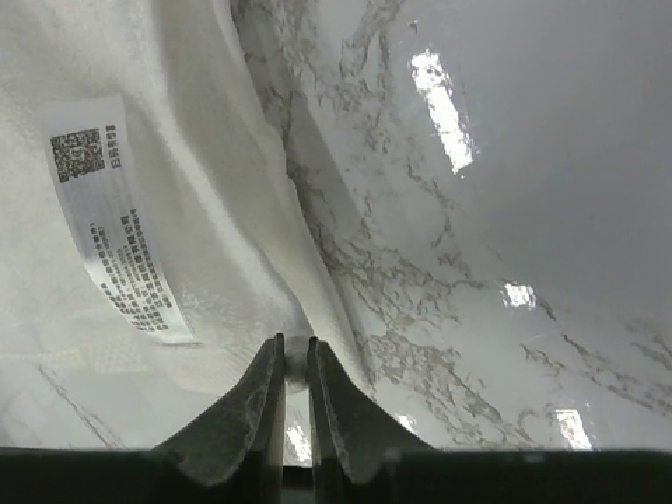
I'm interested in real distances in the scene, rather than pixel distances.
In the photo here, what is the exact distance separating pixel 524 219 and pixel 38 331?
10.14 inches

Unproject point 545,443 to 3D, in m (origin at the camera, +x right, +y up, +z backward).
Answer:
(0.063, -0.058, -0.166)

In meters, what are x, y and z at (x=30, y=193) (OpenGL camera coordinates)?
(-0.132, 0.025, -0.229)

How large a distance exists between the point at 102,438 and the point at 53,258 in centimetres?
14.3

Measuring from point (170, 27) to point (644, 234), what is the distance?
132mm

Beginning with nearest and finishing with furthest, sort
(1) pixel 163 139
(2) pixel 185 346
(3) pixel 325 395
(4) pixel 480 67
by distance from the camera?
1. (3) pixel 325 395
2. (4) pixel 480 67
3. (1) pixel 163 139
4. (2) pixel 185 346

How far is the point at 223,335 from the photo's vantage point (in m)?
0.188

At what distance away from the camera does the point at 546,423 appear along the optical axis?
0.533ft

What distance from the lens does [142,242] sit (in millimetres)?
154

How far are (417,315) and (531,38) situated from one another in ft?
0.271

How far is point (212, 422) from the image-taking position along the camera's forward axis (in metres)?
0.089

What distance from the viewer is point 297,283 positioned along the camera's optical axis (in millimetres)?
174

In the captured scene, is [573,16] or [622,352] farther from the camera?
[622,352]

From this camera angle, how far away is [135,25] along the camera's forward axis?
0.156 meters

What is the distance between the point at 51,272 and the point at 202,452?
21.2cm

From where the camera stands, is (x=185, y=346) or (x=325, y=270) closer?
(x=325, y=270)

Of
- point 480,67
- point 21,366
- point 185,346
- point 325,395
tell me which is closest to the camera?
point 325,395

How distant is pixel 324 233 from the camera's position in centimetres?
17.3

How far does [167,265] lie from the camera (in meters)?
0.167

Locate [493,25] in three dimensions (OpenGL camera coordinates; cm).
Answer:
(3.5, 5.0, -12.5)

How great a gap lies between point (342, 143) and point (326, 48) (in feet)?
0.084

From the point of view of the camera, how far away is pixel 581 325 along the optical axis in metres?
0.145

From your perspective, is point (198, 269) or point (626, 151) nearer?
point (626, 151)
